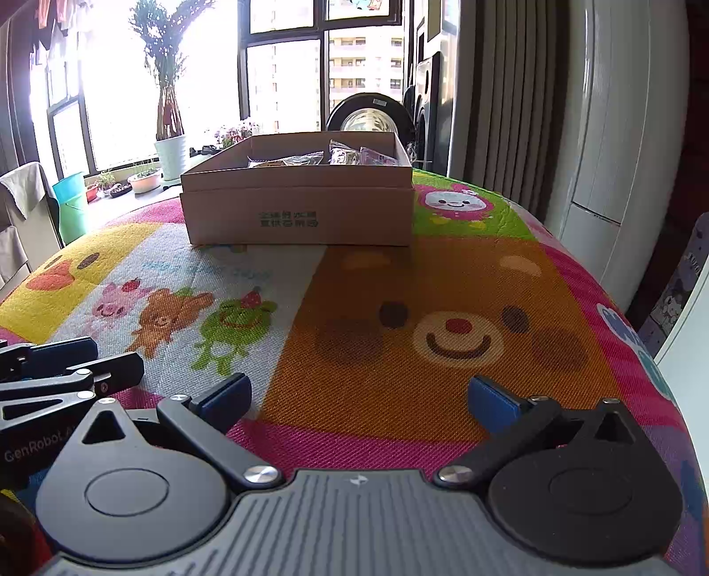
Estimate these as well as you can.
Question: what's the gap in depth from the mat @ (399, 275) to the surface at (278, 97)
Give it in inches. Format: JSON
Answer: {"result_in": 83.3}

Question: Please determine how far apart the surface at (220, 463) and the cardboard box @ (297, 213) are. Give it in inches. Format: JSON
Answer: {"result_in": 8.9}

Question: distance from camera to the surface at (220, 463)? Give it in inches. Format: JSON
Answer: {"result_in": 2.3}

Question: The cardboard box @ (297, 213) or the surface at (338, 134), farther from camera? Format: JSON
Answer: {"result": "surface at (338, 134)"}

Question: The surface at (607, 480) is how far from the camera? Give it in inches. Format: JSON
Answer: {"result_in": 1.7}

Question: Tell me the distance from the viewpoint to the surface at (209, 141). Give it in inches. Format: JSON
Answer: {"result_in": 97.1}

